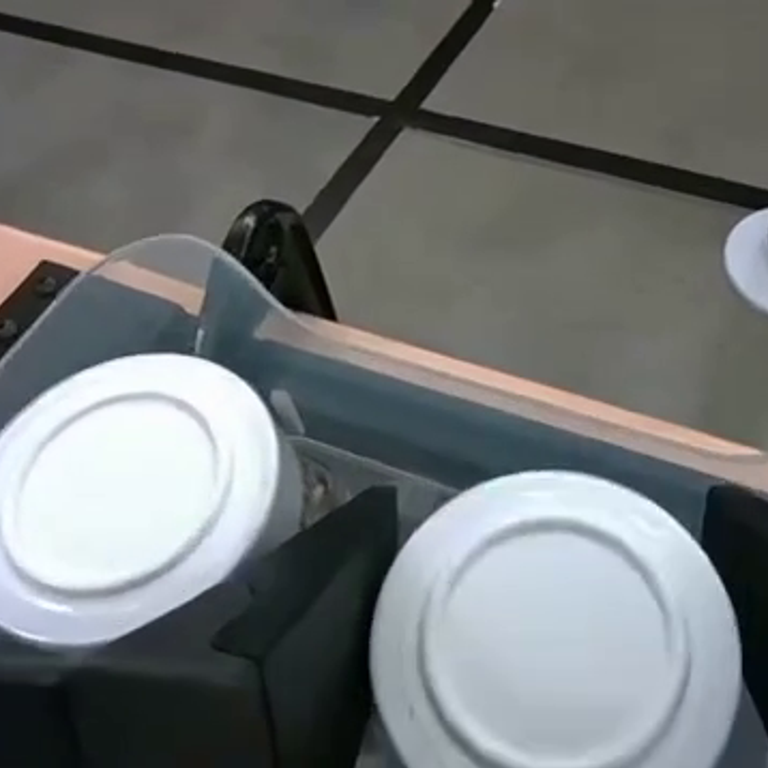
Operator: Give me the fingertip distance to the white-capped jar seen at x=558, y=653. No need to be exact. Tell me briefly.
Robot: It measures 3 cm.
